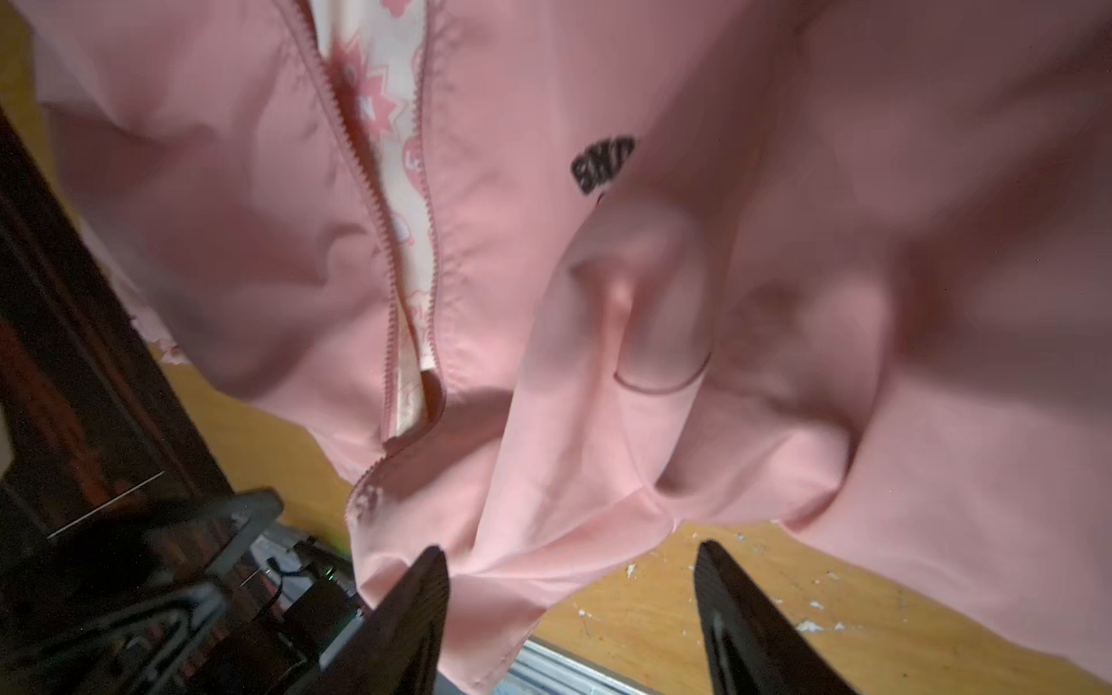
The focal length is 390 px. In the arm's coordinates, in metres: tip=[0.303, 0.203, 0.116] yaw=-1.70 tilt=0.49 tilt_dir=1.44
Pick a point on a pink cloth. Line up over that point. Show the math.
Pink cloth: at (847, 227)
Spot straight below the gripper: (657, 385)
Gap right in the picture ~ 0.049 m
Gap up in the picture ~ 0.065 m
Picture right, in the arm's axes = (cos(yaw), sin(yaw)) = (cos(-1.70), sin(-1.70)) = (-0.129, -0.992)
Picture up, in the arm's axes = (-sin(yaw), cos(yaw)) = (0.992, -0.129)
Move = gap right * picture right + gap up * picture up = 0.049 * (-0.129, -0.992) + 0.065 * (0.992, -0.129) = (0.058, -0.057) m
New position = tip + move = (0.303, 0.203) + (0.058, -0.057) = (0.361, 0.146) m
Length of the move = sqrt(0.058**2 + (-0.057)**2) = 0.081 m
Lined up to begin with (within 0.02 m)? 0.081 >= 0.02, so no
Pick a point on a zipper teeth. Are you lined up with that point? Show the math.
Zipper teeth: at (303, 32)
Spot straight below the gripper: (657, 385)
Gap right in the picture ~ -0.168 m
Gap up in the picture ~ 0.124 m
Picture right, in the arm's axes = (cos(yaw), sin(yaw)) = (cos(-1.70), sin(-1.70)) = (-0.129, -0.992)
Picture up, in the arm's axes = (-sin(yaw), cos(yaw)) = (0.992, -0.129)
Move = gap right * picture right + gap up * picture up = -0.168 * (-0.129, -0.992) + 0.124 * (0.992, -0.129) = (0.145, 0.151) m
New position = tip + move = (0.303, 0.203) + (0.145, 0.151) = (0.448, 0.354) m
Length of the move = sqrt(0.145**2 + 0.151**2) = 0.209 m
Lined up (within 0.02 m)? 0.209 >= 0.02, so no
